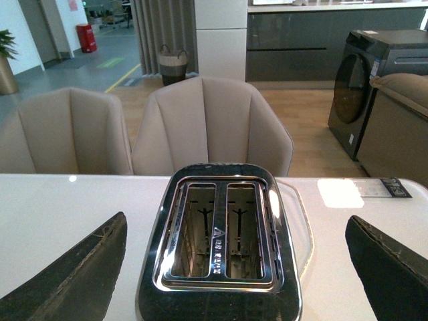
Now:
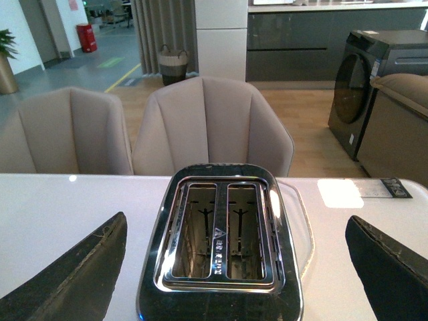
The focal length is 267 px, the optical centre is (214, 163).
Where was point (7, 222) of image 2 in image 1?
[6, 222]
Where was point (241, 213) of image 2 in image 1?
[240, 213]
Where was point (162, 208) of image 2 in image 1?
[162, 208]
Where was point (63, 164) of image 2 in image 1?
[62, 164]
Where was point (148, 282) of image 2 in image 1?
[147, 282]
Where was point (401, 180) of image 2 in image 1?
[401, 180]
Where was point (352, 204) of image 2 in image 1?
[351, 204]
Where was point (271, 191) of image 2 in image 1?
[271, 191]
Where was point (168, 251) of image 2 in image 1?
[167, 250]
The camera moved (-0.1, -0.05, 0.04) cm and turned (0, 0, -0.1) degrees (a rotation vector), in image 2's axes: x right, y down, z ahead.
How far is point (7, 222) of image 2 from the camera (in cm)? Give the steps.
In image 1: (6, 222)
Lens distortion: small
Without the rotation = (6, 222) rotated by (0, 0, 0.1) degrees = (6, 222)
Shift in x = 6 - 7 = -1 px, too small to triangulate
Depth ~ 58.5 cm
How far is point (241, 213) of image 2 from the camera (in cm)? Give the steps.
In image 1: (240, 213)
Lens distortion: small
Without the rotation = (240, 213) rotated by (0, 0, 0.1) degrees = (240, 213)
Shift in x = 240 - 241 = -1 px, too small to triangulate
Depth ~ 38.5 cm
